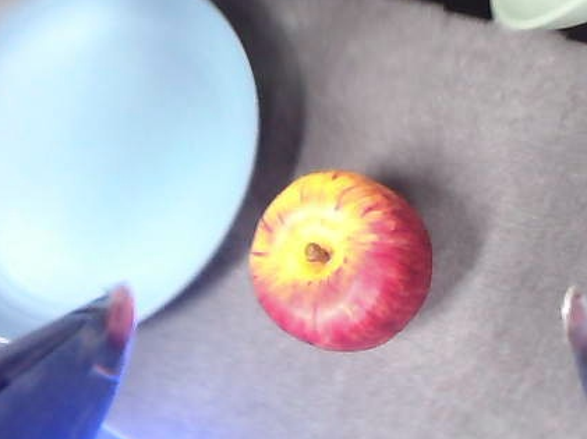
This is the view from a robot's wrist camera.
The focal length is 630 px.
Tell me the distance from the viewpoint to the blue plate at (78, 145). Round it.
around 0.35 m
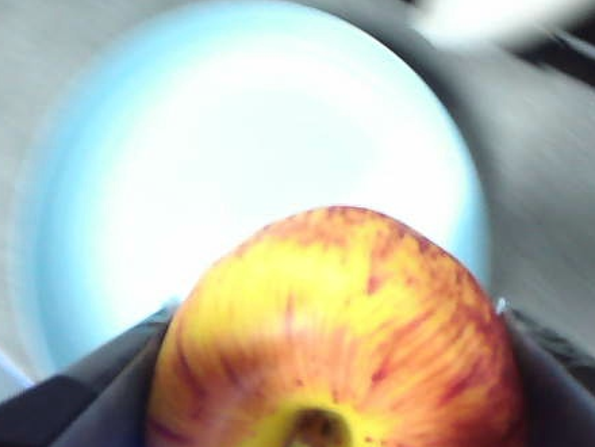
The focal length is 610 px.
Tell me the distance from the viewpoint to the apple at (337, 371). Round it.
around 0.09 m
